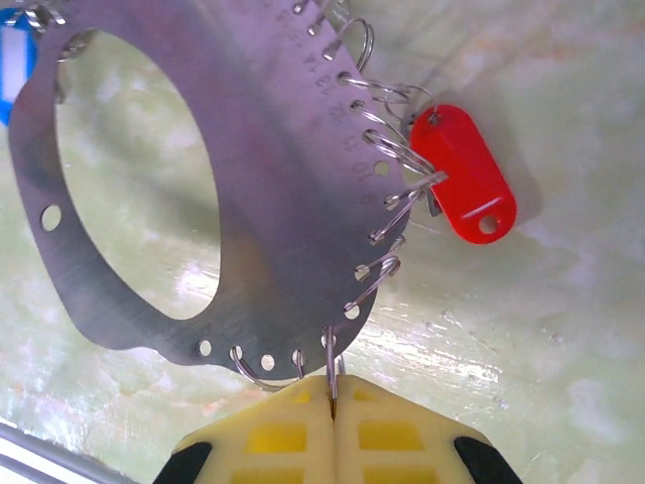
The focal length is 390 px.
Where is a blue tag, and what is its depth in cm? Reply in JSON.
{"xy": [18, 54], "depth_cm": 16.0}
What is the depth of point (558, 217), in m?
0.127
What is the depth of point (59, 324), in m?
0.187
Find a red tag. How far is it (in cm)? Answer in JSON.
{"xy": [476, 199], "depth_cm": 11.9}
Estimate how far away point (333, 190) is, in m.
0.116
